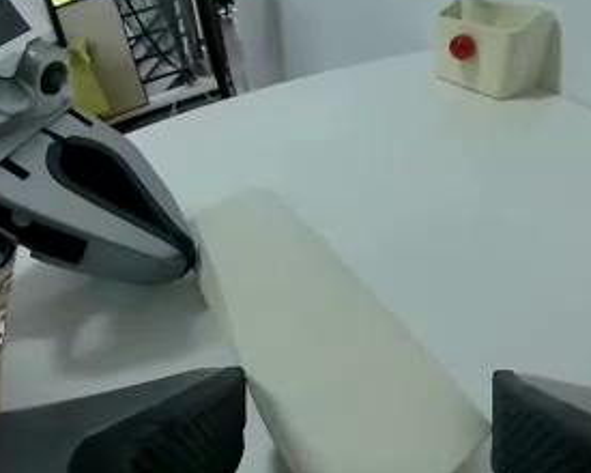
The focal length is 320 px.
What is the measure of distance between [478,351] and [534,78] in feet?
1.283

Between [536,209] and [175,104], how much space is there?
8.694 ft

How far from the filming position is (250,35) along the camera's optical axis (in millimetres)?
1356

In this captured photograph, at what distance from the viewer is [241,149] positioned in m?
0.329

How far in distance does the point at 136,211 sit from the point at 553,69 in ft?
1.607

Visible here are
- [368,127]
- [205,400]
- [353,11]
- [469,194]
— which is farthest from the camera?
[353,11]

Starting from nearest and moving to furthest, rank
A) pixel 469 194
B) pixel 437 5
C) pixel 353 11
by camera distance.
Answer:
pixel 469 194
pixel 437 5
pixel 353 11

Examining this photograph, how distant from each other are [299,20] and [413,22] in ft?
1.704

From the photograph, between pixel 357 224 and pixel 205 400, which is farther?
pixel 357 224

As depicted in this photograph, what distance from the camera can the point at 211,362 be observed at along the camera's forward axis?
172mm

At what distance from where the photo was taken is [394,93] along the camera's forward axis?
1.220 feet

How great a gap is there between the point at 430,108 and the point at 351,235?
21.6 centimetres

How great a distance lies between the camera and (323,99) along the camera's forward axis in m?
0.385

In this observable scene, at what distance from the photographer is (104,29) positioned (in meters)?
1.857

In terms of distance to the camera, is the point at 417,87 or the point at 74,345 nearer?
the point at 74,345

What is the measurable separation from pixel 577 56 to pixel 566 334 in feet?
1.225

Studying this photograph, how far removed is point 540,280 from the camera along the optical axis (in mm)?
162

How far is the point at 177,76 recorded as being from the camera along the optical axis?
2.486 m

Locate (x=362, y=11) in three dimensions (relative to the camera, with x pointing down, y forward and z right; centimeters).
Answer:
(-50.2, 61.9, 13.2)

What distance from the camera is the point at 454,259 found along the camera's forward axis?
18.9 centimetres

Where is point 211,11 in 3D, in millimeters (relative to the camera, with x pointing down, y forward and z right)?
(-723, 937, -302)

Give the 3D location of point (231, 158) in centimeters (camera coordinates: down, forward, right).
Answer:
(-7.6, 31.9, -6.5)
